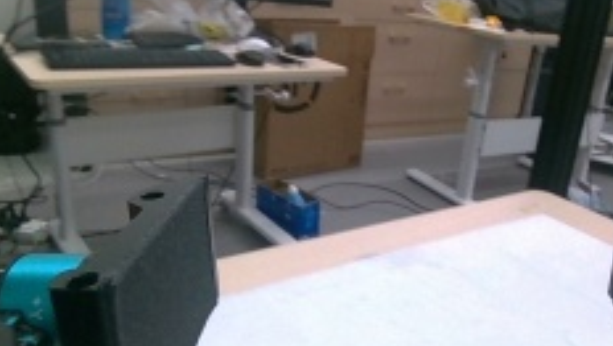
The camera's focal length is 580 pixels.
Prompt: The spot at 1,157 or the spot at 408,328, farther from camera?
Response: spot at 1,157

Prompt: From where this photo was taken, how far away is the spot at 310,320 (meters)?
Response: 0.42

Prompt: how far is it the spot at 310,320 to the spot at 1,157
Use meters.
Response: 2.51

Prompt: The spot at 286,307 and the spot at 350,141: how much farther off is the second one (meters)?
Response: 2.28

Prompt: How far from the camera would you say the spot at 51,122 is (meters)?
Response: 1.67

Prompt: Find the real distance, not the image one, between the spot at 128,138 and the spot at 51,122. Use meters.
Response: 0.22

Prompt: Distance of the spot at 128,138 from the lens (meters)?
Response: 1.82

